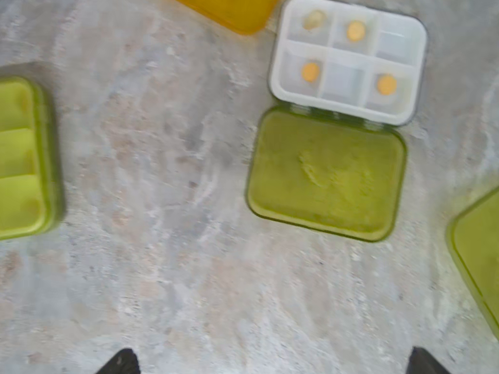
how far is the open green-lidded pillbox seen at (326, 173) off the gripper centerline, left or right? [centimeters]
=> From here, 3.9 cm to the right.
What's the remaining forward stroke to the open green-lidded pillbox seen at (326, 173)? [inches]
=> Approx. 5.4 in.
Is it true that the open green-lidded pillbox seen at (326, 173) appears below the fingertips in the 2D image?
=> No.
